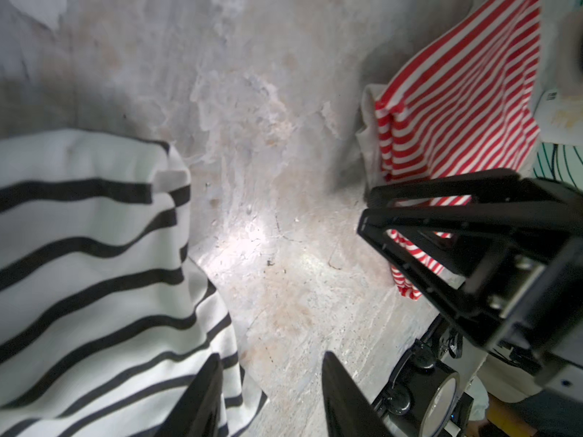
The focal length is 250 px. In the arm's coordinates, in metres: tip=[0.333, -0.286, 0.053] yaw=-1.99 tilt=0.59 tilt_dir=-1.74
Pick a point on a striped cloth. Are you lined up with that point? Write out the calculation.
Striped cloth: pixel (455, 120)
Going straight down, the gripper lands at: (229, 309)
Gap right in the image ≈ 0.179 m
Gap up in the image ≈ 0.087 m
Image right, in the arm's axes = (cos(yaw), sin(yaw)) = (cos(-1.99), sin(-1.99)) = (-0.407, -0.913)
Image up, in the arm's axes = (-sin(yaw), cos(yaw)) = (0.913, -0.407)
Move = gap right * image right + gap up * image up = 0.179 * (-0.407, -0.913) + 0.087 * (0.913, -0.407) = (0.007, -0.199) m
Goal = tip + move = (0.333, -0.286) + (0.007, -0.199) = (0.340, -0.485) m
Distance to move = sqrt(0.007^2 + (-0.199)^2) = 0.199 m
Lined up (within 0.02 m)? 0.199 >= 0.02, so no
